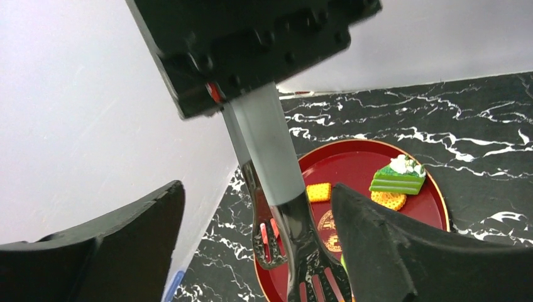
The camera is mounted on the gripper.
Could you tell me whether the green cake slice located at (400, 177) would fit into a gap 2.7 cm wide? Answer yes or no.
no
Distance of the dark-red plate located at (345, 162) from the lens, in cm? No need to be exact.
48 cm
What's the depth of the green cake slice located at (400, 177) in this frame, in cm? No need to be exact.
36 cm
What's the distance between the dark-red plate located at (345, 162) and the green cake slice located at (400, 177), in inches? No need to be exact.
5 in
